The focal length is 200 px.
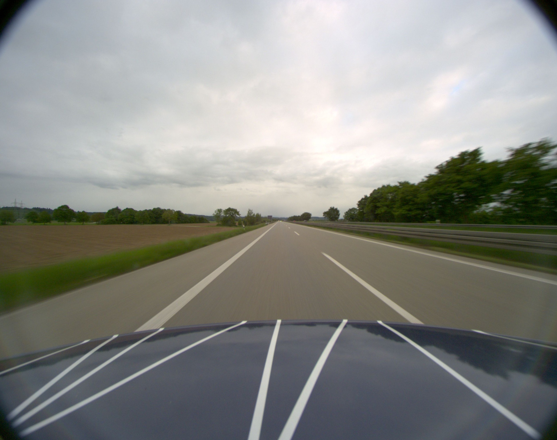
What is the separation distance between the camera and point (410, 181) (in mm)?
48283

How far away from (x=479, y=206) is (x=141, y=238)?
6417 centimetres

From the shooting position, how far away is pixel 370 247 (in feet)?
35.4

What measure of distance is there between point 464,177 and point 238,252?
116 feet

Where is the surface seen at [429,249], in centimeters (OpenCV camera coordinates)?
(732, 132, 954)

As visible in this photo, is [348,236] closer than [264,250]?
No

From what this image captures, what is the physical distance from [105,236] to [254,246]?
51258mm

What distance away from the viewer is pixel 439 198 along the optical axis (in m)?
35.5

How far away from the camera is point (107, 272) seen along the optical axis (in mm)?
6038

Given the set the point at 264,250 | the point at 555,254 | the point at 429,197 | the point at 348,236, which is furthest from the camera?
the point at 429,197

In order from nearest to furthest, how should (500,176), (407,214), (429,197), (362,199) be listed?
(500,176) → (429,197) → (407,214) → (362,199)

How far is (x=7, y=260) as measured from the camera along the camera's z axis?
63.0 feet

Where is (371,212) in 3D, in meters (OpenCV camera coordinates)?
(27.65, -2.81, 59.17)

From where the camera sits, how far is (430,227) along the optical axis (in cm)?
2989

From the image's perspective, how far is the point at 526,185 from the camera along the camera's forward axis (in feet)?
76.4

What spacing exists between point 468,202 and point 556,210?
850cm

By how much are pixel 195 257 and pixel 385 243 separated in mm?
11025

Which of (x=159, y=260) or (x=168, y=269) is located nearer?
(x=168, y=269)

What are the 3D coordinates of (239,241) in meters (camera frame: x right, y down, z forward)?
(-3.38, 1.61, 16.36)

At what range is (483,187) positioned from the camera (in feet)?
93.5

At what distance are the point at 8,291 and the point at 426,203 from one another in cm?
5055

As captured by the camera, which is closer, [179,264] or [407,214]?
[179,264]

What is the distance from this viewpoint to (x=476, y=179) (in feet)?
95.1
